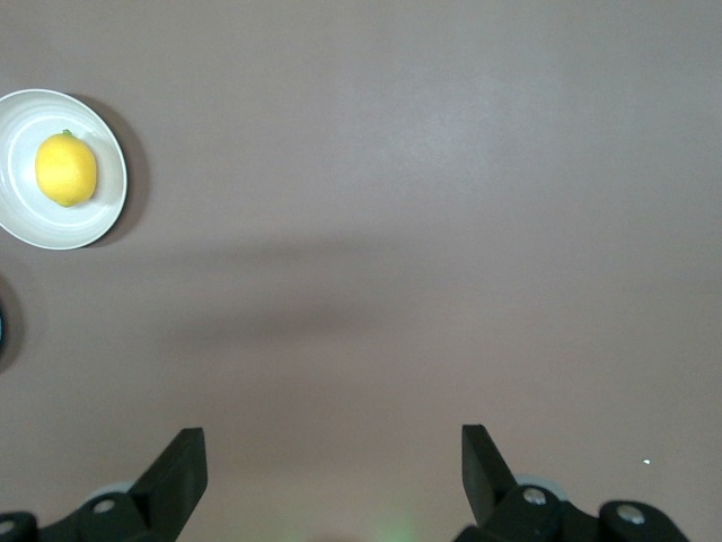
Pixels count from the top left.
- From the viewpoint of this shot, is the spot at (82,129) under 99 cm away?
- Yes.
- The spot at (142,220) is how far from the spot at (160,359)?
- ~199 mm
